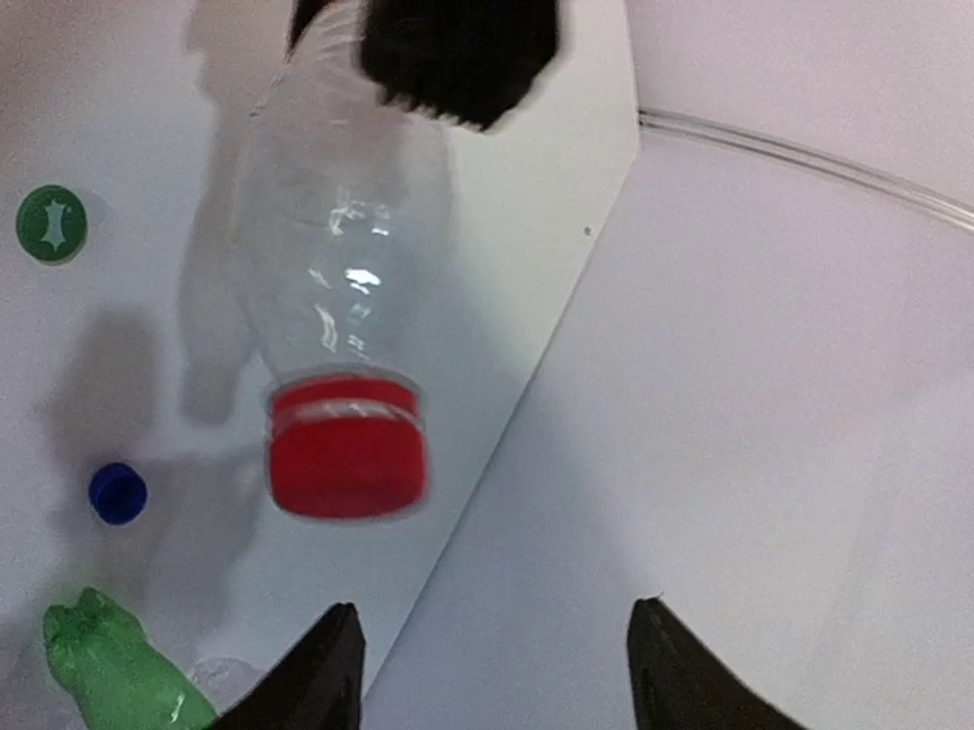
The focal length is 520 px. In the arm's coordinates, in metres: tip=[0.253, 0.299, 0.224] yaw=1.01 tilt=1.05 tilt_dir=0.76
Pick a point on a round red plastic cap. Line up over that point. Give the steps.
Round red plastic cap: pixel (343, 463)
Where the gripper would land: (80, 344)
Gap right in the picture ≈ 0.004 m
Gap up in the picture ≈ 0.027 m (measured parallel to the ground, though from here the point appears below the landing spot)
Picture right, in the arm's axes = (cos(yaw), sin(yaw)) = (cos(1.01), sin(1.01)) = (0.532, 0.847)
Picture up, in the arm's axes = (-sin(yaw), cos(yaw)) = (-0.847, 0.532)
Move = gap right × picture right + gap up × picture up = 0.004 × (0.532, 0.847) + 0.027 × (-0.847, 0.532) = (-0.021, 0.018) m
Target = tip + move = (0.253, 0.299) + (-0.021, 0.018) = (0.232, 0.317) m
Distance to move = √((-0.021)² + 0.018²) = 0.028 m
Lined up before the move (within 0.02 m)? 0.028 ≥ 0.02, so no
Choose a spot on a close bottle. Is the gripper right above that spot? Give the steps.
Close bottle: pixel (343, 193)
Where the gripper would land: (80, 344)
Gap right in the picture ≈ 0.033 m
Gap up in the picture ≈ 0.067 m
Picture right, in the arm's axes = (cos(yaw), sin(yaw)) = (cos(1.01), sin(1.01)) = (0.532, 0.847)
Picture up, in the arm's axes = (-sin(yaw), cos(yaw)) = (-0.847, 0.532)
Move = gap right × picture right + gap up × picture up = 0.033 × (0.532, 0.847) + 0.067 × (-0.847, 0.532) = (-0.039, 0.064) m
Target = tip + move = (0.253, 0.299) + (-0.039, 0.064) = (0.214, 0.363) m
Distance to move = √((-0.039)² + 0.064²) = 0.075 m
Lined up (within 0.02 m)? 0.075 ≥ 0.02, so no
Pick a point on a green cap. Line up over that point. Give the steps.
Green cap: pixel (52, 219)
Where the gripper would land: (80, 344)
Gap right in the picture ≈ 0.007 m (measured parallel to the ground, though from here the point appears left of the landing spot)
Gap up in the picture ≈ 0.059 m
Picture right, in the arm's axes = (cos(yaw), sin(yaw)) = (cos(1.01), sin(1.01)) = (0.532, 0.847)
Picture up, in the arm's axes = (-sin(yaw), cos(yaw)) = (-0.847, 0.532)
Move = gap right × picture right + gap up × picture up = 0.007 × (0.532, 0.847) + 0.059 × (-0.847, 0.532) = (-0.046, 0.037) m
Target = tip + move = (0.253, 0.299) + (-0.046, 0.037) = (0.207, 0.336) m
Distance to move = √((-0.046)² + 0.037²) = 0.059 m
Lined up before the move (within 0.02 m)? 0.059 ≥ 0.02, so no
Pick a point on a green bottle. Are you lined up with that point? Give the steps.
Green bottle: pixel (124, 685)
Where the gripper would land: (80, 344)
Gap right in the picture ≈ -0.085 m (measured parallel to the ground, though from here the point appears right of the landing spot)
Gap up in the picture ≈ -0.111 m
Picture right, in the arm's axes = (cos(yaw), sin(yaw)) = (cos(1.01), sin(1.01)) = (0.532, 0.847)
Picture up, in the arm's axes = (-sin(yaw), cos(yaw)) = (-0.847, 0.532)
Move = gap right × picture right + gap up × picture up = -0.085 × (0.532, 0.847) + (-0.111) × (-0.847, 0.532) = (0.049, -0.131) m
Target = tip + move = (0.253, 0.299) + (0.049, -0.131) = (0.302, 0.168) m
Distance to move = √(0.049² + (-0.131)²) = 0.140 m
Lined up (within 0.02 m)? 0.140 ≥ 0.02, so no
